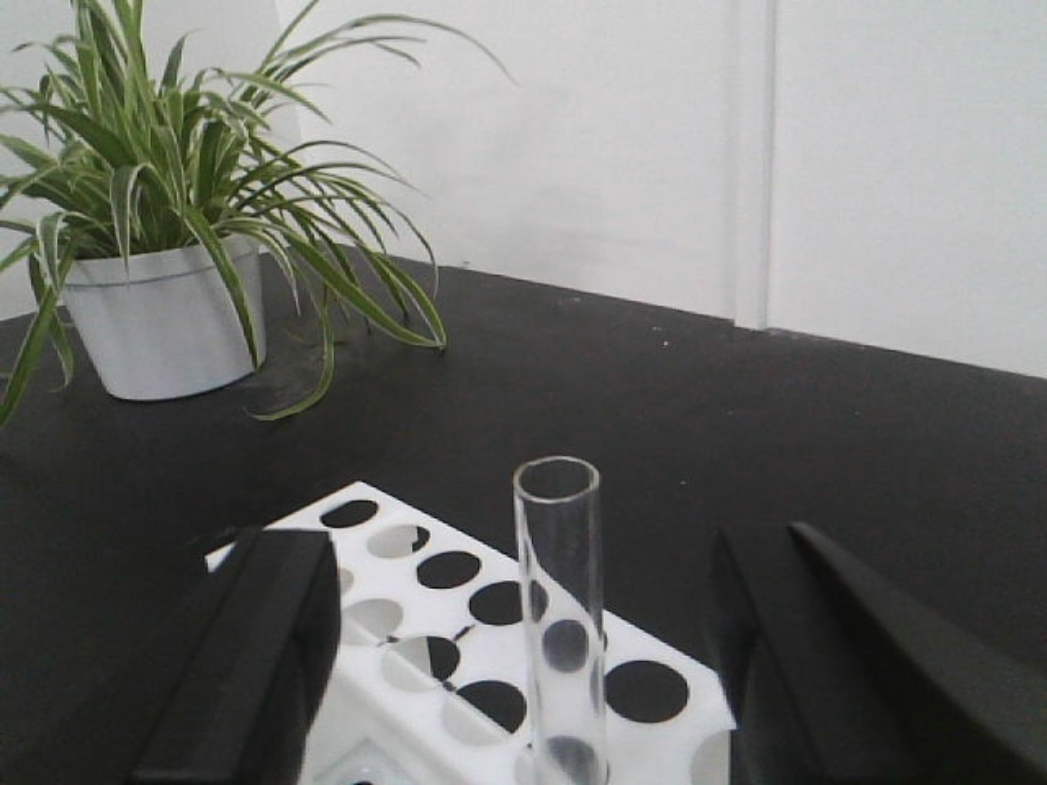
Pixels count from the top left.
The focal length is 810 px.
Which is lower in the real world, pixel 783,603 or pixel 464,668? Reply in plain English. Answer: Pixel 464,668 is lower.
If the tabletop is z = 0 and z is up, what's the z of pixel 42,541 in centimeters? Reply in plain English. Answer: It's 0.0 cm up.
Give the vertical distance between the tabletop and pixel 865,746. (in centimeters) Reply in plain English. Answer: It's 20.3 cm up.
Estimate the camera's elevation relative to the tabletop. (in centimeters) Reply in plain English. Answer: The camera is at 26.8 cm.
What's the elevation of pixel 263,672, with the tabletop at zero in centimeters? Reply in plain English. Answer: Its height is 20.8 cm.
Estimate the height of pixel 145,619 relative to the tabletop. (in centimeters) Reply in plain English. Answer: It's 0.0 cm up.
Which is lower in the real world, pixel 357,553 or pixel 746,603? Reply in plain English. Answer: It's pixel 357,553.
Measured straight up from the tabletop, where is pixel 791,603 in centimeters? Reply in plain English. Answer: Its height is 20.1 cm.
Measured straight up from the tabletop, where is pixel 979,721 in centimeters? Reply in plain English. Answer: It's 21.2 cm up.
